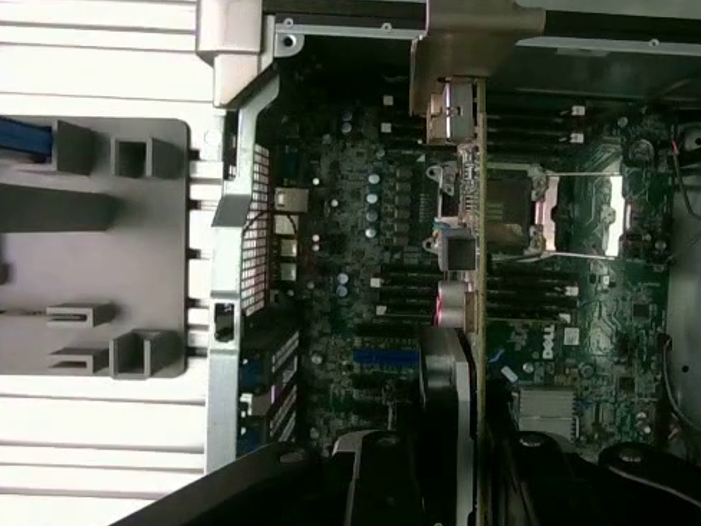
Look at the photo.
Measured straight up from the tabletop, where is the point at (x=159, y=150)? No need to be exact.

0.04 metres

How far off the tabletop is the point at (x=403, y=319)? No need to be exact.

0.03 metres

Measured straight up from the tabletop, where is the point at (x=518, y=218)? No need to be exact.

0.03 metres

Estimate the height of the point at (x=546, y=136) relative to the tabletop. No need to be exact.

0.03 metres

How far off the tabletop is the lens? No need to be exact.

0.46 metres

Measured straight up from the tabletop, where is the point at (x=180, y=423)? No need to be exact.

0.00 metres

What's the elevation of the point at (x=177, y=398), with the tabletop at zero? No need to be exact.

0.00 metres

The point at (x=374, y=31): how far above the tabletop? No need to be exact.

0.17 metres

